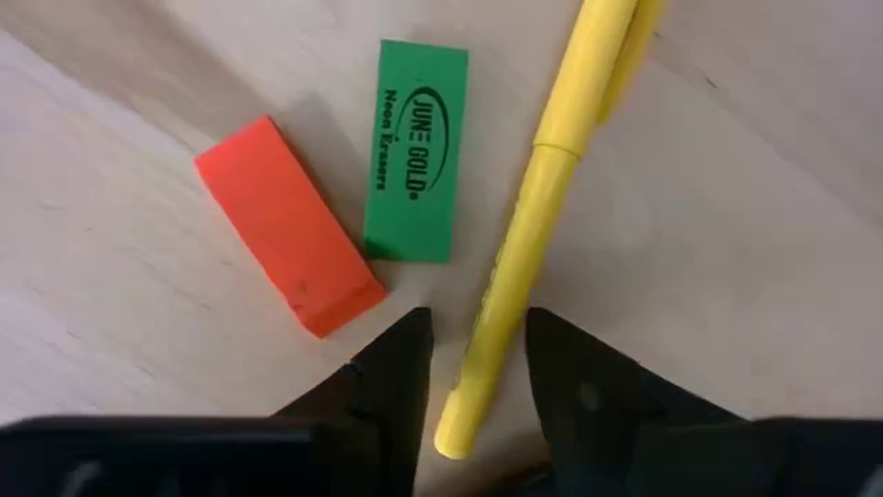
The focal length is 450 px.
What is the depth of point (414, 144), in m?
0.096
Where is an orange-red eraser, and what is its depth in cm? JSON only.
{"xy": [287, 225], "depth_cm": 9.3}
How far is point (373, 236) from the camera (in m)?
0.096
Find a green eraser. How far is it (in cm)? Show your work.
Location: (413, 169)
Edges: (405, 260), (426, 45)
Size in pixels = √((426 − 405)² + (260 − 45)²) = 216 px
Physical size ≈ 4.6 cm
Depth = focal length × physical size ÷ size in pixels = 450 × 4.6 ÷ 216 = 9.6 cm
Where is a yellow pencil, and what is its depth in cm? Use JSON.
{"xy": [531, 236], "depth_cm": 9.7}
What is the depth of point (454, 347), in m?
0.102
